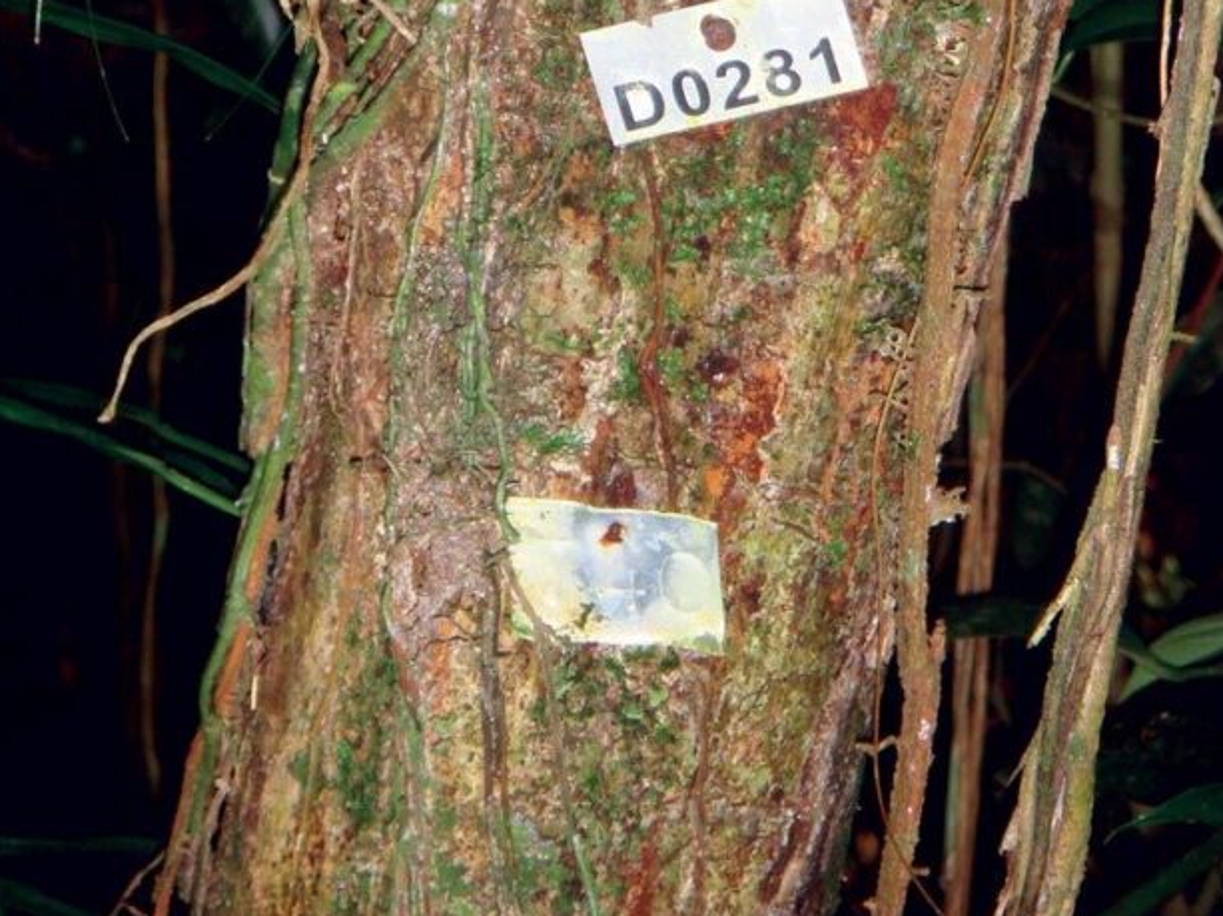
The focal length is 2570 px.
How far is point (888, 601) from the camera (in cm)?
71.2
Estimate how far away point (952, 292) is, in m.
0.693
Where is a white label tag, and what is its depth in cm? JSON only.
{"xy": [725, 60], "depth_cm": 67.1}
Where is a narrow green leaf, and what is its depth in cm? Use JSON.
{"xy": [152, 424], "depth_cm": 81.1}
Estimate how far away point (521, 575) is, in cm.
68.6
